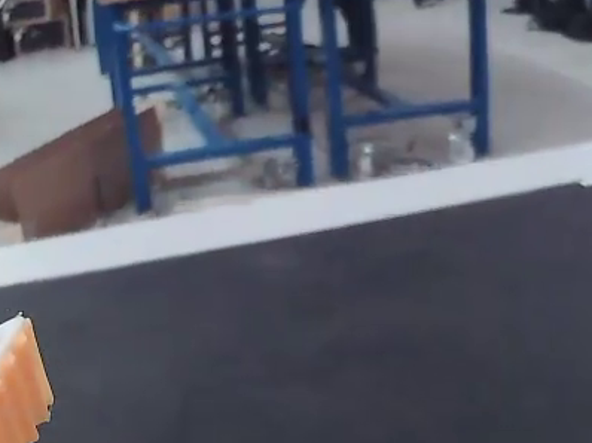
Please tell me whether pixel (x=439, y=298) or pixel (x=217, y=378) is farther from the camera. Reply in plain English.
My answer is pixel (x=439, y=298).
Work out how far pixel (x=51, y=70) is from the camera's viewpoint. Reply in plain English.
Estimated at 6.1 m.
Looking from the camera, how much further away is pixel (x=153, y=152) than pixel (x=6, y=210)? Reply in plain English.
My estimate is 0.6 m.
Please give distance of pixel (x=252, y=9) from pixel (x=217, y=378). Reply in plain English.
approx 2.6 m
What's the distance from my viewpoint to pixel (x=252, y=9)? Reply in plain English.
That's 3.1 m.
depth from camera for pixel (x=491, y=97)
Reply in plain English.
The camera is 4.4 m from pixel (x=491, y=97).
